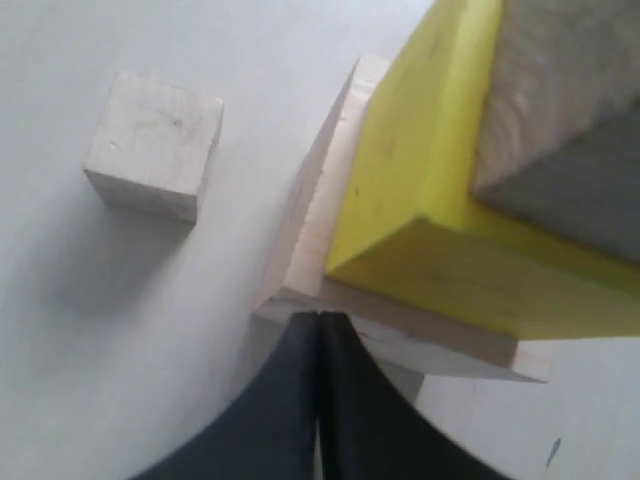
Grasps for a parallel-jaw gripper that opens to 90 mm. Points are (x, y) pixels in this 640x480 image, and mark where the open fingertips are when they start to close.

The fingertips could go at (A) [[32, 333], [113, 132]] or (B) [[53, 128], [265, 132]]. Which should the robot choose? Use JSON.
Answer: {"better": "B", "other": "finger_hits_object"}

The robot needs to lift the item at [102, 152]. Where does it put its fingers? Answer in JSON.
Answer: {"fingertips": [[82, 141], [236, 183]]}

